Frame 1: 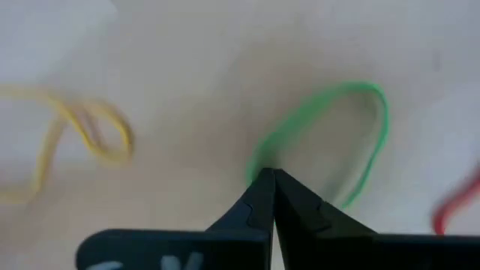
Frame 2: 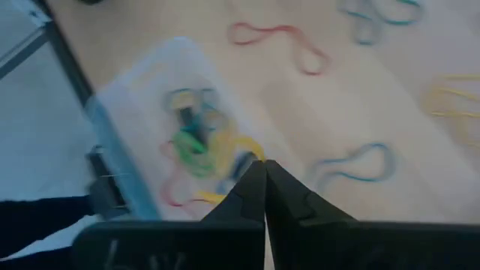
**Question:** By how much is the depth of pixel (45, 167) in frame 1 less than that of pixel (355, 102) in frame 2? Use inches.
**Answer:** 6.4 in

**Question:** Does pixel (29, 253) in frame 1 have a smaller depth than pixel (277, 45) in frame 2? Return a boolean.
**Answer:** true

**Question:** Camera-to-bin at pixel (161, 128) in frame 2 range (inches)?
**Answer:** 12.8 in

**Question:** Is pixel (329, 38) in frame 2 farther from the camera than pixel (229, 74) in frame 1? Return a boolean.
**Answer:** true

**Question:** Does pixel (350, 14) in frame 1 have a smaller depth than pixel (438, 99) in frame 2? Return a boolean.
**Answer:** true

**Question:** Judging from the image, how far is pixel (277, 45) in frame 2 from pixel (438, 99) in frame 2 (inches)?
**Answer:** 7.5 in

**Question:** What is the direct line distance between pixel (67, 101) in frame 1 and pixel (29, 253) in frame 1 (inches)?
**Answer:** 3.7 in

